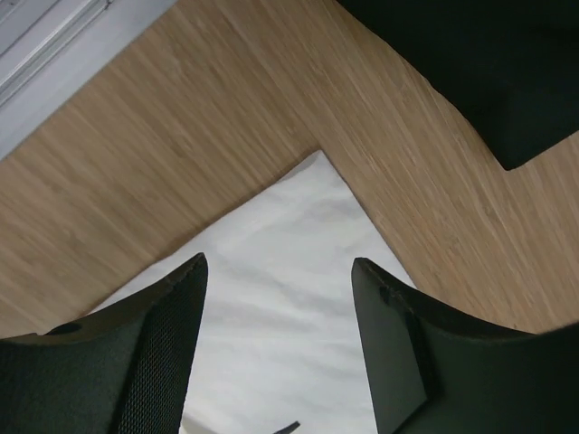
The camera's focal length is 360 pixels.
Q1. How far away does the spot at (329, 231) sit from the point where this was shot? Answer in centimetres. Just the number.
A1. 24.9

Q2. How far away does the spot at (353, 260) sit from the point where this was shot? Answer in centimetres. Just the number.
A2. 26.1

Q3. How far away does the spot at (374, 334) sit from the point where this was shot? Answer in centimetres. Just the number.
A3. 11.3

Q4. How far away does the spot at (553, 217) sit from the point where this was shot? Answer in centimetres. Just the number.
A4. 27.1

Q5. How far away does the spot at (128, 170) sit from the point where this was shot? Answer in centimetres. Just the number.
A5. 21.6

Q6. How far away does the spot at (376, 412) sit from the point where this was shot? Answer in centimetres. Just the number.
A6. 11.1

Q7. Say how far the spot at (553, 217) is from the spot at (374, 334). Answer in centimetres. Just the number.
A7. 24.0

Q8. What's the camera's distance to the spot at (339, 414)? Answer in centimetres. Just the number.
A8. 32.2

